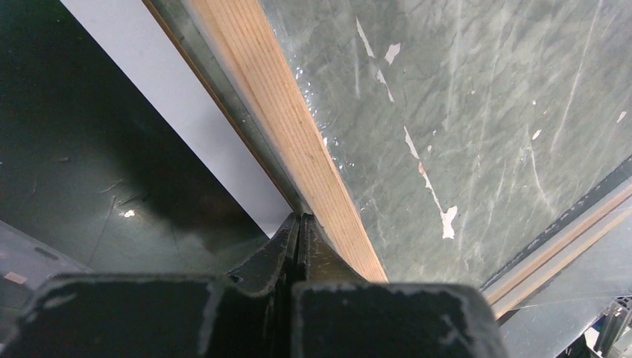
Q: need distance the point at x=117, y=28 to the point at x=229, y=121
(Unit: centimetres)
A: The distance is about 4.4 centimetres.
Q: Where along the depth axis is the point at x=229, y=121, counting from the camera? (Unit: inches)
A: The camera is 4.7 inches from the point at x=229, y=121.
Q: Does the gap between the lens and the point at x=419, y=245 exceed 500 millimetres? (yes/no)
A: No
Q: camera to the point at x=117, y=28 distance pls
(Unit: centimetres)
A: Close to 9.0 centimetres.
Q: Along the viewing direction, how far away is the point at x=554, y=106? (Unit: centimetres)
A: 20.7 centimetres.
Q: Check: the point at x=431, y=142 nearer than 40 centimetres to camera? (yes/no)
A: Yes
